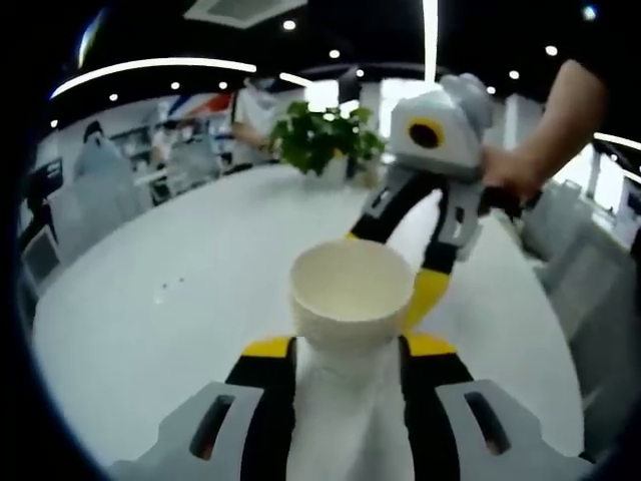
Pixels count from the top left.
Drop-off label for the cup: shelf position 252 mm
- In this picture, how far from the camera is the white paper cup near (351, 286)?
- About 119 mm
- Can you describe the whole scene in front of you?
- A pale cup is between the jaws at the front of the view, above a large white table, and a hand is holding another grey, black and yellow gripper close to it. A leafy green plant stands further back on the table. Beyond it is an office-like room with chairs, people and bright ceiling lights.
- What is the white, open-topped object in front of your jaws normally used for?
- It is a cup, normally used for holding drinks.
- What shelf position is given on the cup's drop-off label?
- The label gives a shelf position of 252 mm.
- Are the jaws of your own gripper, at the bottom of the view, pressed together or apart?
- Apart, around the cup
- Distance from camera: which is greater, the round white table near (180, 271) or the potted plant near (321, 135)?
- The potted plant
